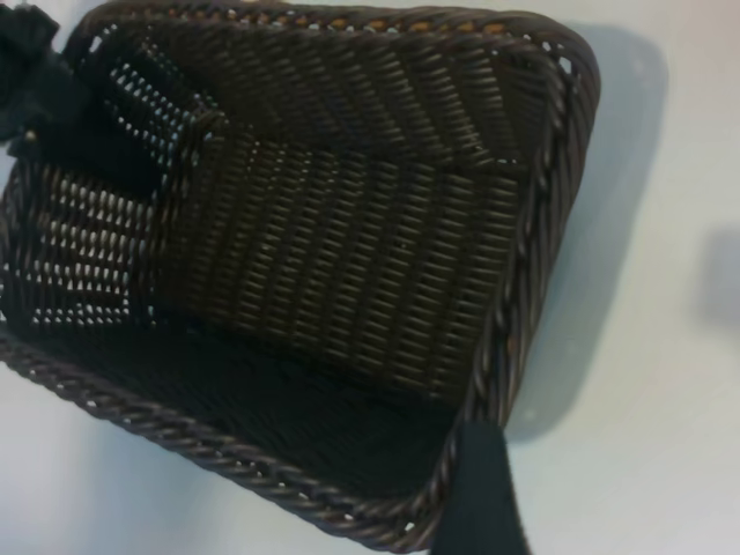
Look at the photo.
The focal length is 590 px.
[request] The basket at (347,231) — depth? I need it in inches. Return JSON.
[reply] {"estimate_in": 8.4}
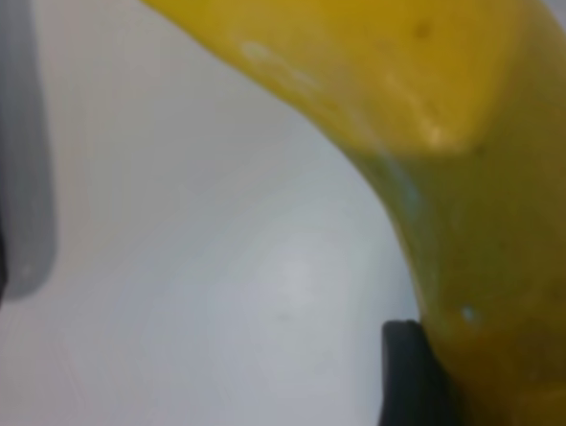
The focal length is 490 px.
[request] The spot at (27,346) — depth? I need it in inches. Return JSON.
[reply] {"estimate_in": 7.2}
